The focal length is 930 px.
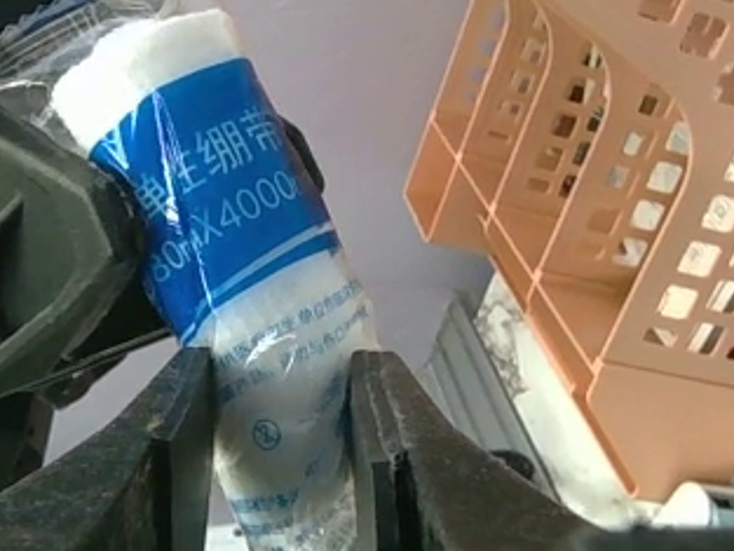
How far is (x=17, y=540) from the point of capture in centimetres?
7.3

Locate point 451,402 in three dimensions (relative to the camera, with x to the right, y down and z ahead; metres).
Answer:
(0.067, 0.102, 0.754)

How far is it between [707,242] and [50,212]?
286 mm

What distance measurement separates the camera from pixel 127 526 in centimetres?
8.0

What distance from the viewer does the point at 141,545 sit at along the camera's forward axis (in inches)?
3.20

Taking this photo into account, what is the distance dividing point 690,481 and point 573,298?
0.10m

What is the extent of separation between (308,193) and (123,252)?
3.2 cm

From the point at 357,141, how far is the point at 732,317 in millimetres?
372

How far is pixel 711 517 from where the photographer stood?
0.40 m

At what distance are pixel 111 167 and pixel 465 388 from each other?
609mm

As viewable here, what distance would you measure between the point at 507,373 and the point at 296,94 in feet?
0.84

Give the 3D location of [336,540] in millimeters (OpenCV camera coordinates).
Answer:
(-5, 41, 144)

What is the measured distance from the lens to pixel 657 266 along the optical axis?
1.220 ft

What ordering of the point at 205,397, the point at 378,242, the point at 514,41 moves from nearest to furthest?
the point at 205,397 < the point at 514,41 < the point at 378,242

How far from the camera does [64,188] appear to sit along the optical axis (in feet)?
0.47

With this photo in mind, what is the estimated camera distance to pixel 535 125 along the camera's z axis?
51.2 cm

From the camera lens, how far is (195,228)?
0.14 meters

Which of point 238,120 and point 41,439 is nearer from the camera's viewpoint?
point 238,120

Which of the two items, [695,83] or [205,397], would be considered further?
[695,83]

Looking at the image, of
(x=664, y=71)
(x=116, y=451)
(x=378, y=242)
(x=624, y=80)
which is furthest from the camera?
(x=378, y=242)

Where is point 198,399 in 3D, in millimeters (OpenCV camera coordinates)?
(-22, 16, 119)

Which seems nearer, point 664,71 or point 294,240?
point 294,240

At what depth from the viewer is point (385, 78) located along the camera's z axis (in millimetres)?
681
